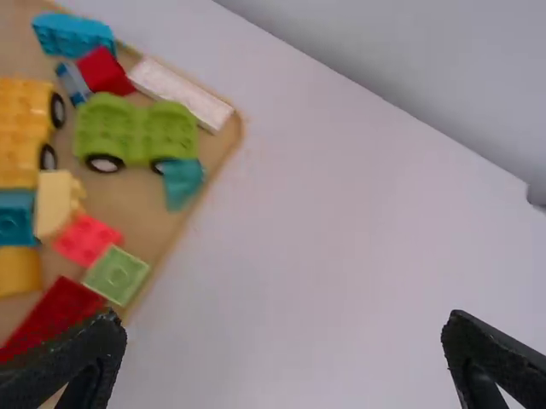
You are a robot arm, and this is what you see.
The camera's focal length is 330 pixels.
1. Which lies at a shorter distance from the camera: the red block at <60, 318> or the yellow wheeled block at <21, 131>?
(1) the yellow wheeled block
(2) the red block
(2) the red block
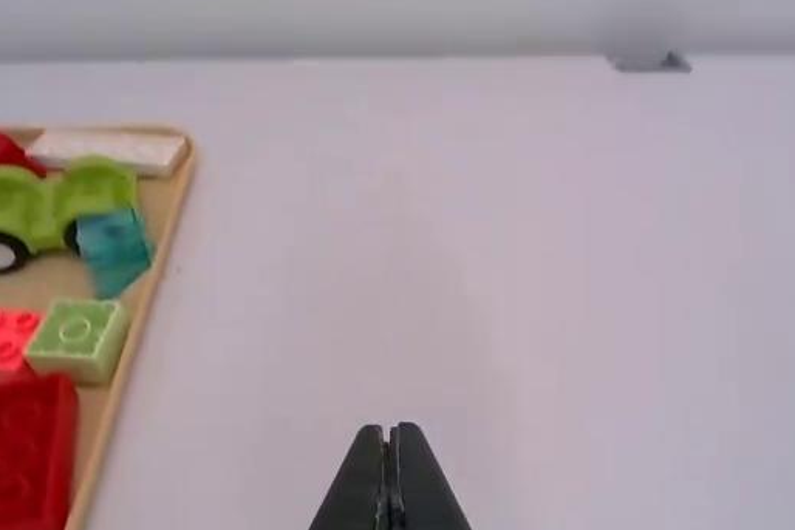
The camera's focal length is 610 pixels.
2. Which lies at a shorter distance from the camera: the red block at <14, 468> or the teal block at <113, 249>?
(1) the red block
(2) the teal block
(1) the red block
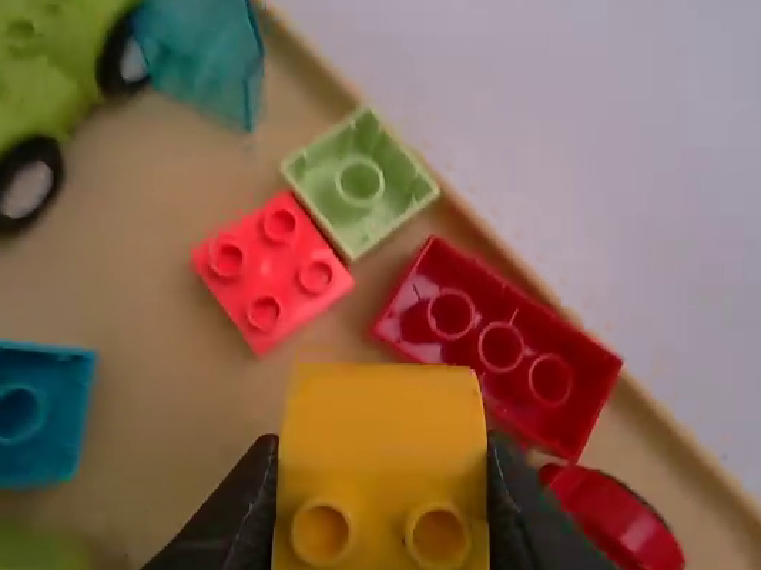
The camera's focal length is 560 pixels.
3. Which lies at a shorter distance from the camera: the yellow block at <382, 446> or the longer red block at <496, 339>?
(1) the longer red block
(2) the yellow block
(2) the yellow block
